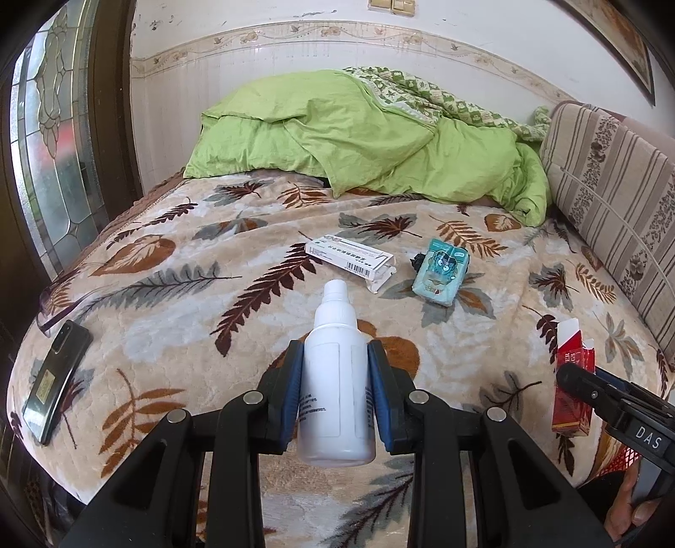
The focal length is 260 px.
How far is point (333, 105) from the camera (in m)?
0.526
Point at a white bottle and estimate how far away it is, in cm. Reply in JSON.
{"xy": [336, 432], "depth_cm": 8.0}
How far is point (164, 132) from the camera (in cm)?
79.2
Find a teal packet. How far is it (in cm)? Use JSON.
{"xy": [444, 267], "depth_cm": 30.1}
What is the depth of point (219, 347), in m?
0.224
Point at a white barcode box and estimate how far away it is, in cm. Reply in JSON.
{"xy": [371, 263], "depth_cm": 31.4}
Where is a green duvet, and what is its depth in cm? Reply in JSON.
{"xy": [383, 130], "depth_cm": 56.1}
